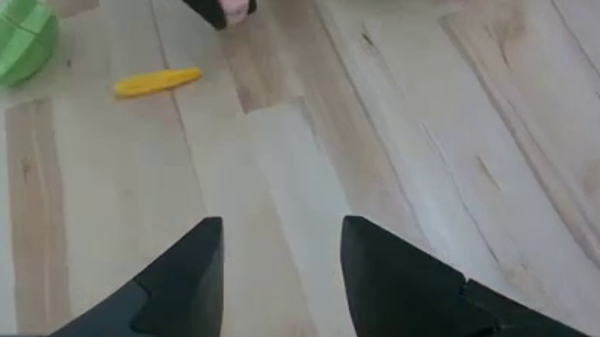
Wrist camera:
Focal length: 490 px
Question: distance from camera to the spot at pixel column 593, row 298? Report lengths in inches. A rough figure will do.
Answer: Its depth is about 11 in.

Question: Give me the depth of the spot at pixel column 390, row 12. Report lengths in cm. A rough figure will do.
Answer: 37 cm, roughly.

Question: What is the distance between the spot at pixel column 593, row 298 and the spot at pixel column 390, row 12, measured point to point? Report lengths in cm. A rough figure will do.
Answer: Straight line: 22 cm.

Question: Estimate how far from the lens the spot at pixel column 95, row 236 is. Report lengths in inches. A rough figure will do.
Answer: Estimated at 12 in.

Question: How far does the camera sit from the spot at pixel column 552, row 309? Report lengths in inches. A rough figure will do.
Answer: Around 11 in.

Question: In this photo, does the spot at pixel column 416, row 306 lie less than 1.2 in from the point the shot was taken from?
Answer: No

